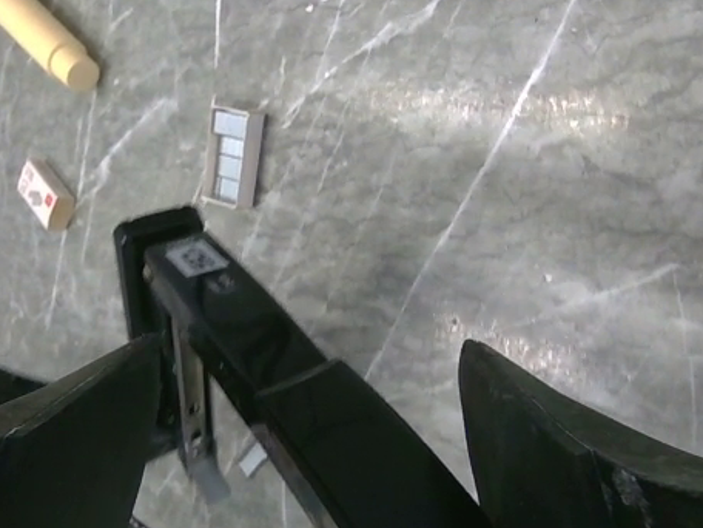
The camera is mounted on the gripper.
- Given the spot at 427,485 and the spot at 105,186, return the one farther from the camera.
= spot at 105,186
- Please determine how far apart the spot at 67,479 and the spot at 460,422 are. Give it in meters. Number only.
= 0.214
- I'd like to know how much farther the spot at 460,422 is than the spot at 692,147 from where the camera is. Give it in meters. Number only.
= 0.065
- Find the distance between the spot at 435,487 and the camera. Give it in meters. Number only.
= 0.121
- Tell me how far into the scene the spot at 481,111 sits, measured from the camera. Give it in meters. Number only.
= 0.263
- Depth of the spot at 67,479 from the viewer (meters)? Number only.
= 0.095
